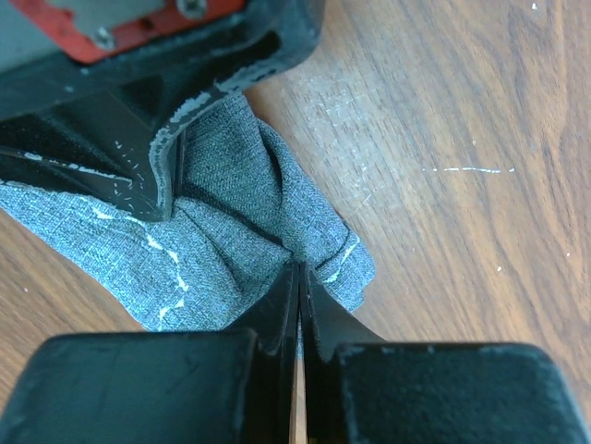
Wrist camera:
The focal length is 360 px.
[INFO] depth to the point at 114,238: 14.3 centimeters
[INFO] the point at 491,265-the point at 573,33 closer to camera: The point at 573,33
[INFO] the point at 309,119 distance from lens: 15.0 centimeters
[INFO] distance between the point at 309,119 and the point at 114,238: 9.2 centimeters
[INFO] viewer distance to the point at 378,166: 16.1 centimeters
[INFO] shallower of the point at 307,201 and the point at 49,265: The point at 307,201
